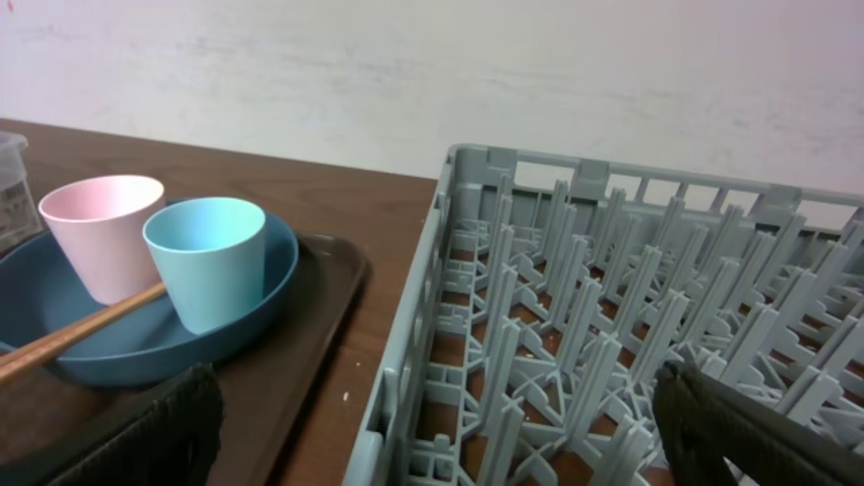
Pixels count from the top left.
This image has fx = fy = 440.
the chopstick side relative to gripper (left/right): Left.
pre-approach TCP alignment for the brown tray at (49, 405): Left 0.23 m, down 0.13 m.
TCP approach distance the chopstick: 0.11 m.
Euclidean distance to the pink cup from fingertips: 0.30 m.
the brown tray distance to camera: 0.27 m.
